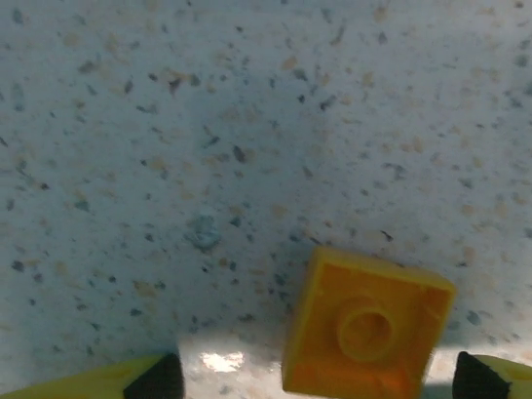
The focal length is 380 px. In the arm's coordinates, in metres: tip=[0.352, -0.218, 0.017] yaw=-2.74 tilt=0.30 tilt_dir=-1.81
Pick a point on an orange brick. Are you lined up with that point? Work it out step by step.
Orange brick: at (368, 327)
Where the gripper would land: (316, 373)
Offset right in the image ≈ 0.012 m
Offset up in the image ≈ 0.015 m
Image right, in the arm's axes = (cos(yaw), sin(yaw)) = (cos(-2.74), sin(-2.74)) = (-0.920, -0.391)
Image up, in the arm's axes = (-sin(yaw), cos(yaw)) = (0.391, -0.920)
Move = offset right * image right + offset up * image up = 0.012 * (-0.920, -0.391) + 0.015 * (0.391, -0.920) = (-0.005, -0.018) m
Goal = tip + move = (0.352, -0.218) + (-0.005, -0.018) = (0.347, -0.236) m
Distance to move = sqrt((-0.005)^2 + (-0.018)^2) = 0.019 m
Lined up (within 0.02 m)? 0.019 < 0.02, so yes
